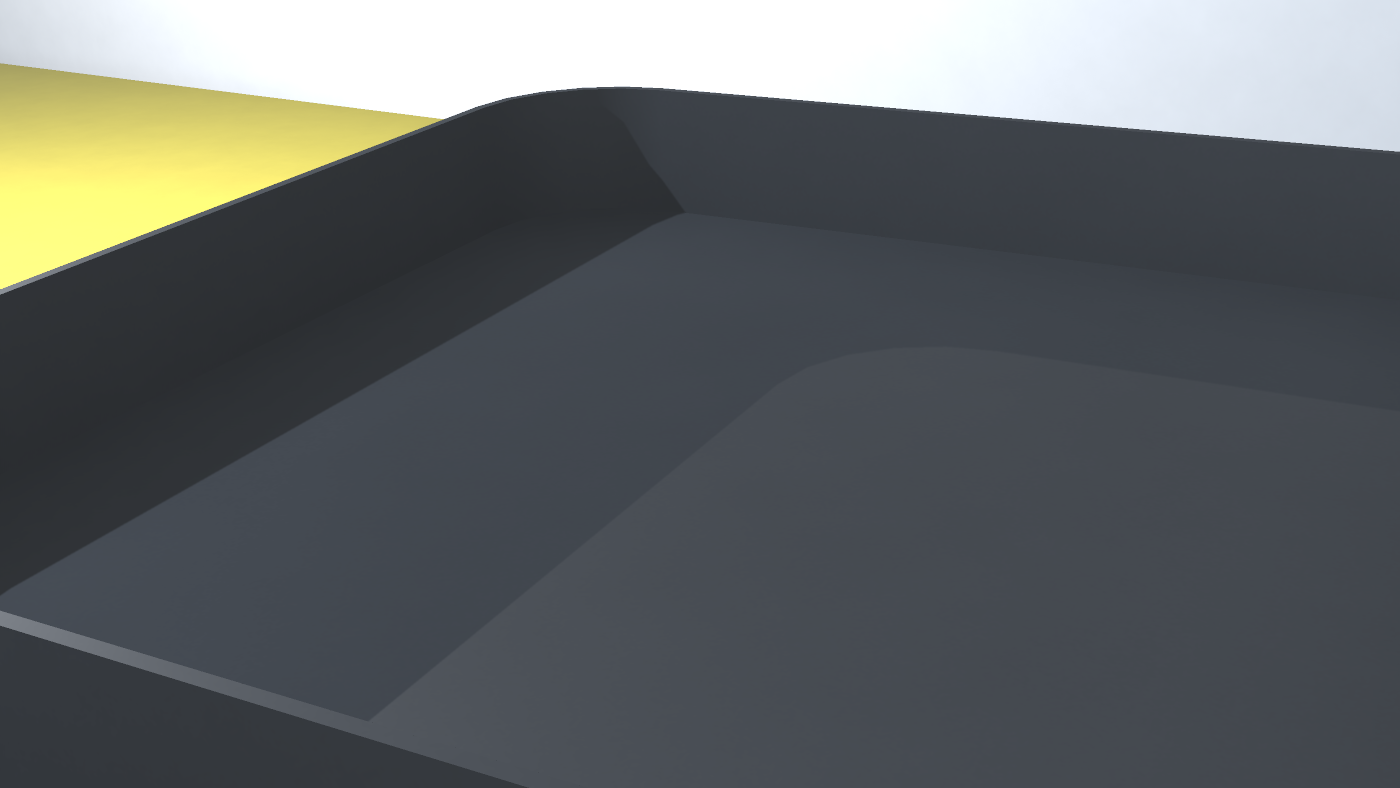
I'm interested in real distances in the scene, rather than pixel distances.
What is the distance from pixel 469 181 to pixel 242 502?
5.04 inches

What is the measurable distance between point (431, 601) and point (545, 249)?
149 millimetres

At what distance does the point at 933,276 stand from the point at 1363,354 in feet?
0.27

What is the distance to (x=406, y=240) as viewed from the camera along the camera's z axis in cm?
34.5

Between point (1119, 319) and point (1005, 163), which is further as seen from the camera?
point (1005, 163)

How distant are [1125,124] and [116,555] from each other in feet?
7.49

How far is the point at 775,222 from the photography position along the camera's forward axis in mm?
370

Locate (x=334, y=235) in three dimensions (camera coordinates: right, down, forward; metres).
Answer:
(-0.070, -0.030, 0.324)

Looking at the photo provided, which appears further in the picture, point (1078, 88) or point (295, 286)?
point (1078, 88)

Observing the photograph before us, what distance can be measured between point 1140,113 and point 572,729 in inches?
90.48

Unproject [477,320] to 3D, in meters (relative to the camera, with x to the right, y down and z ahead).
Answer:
(-0.042, -0.014, 0.319)

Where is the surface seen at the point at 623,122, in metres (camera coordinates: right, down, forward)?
(-0.017, -0.061, 0.377)

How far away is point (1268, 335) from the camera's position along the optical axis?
0.30m

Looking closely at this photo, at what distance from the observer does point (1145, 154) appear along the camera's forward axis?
32.6cm

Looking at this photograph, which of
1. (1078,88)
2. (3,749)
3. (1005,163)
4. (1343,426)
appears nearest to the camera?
(3,749)

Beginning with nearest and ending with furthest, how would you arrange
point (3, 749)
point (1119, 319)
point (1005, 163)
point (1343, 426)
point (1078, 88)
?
point (3, 749)
point (1343, 426)
point (1119, 319)
point (1005, 163)
point (1078, 88)

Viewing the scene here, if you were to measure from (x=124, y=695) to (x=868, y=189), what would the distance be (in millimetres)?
229

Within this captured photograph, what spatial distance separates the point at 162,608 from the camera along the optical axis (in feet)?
0.73

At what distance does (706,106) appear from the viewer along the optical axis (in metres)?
0.37

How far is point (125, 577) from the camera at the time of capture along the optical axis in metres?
0.23

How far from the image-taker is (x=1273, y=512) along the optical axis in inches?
9.32

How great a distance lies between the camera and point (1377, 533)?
9.06 inches

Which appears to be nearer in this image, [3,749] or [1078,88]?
[3,749]
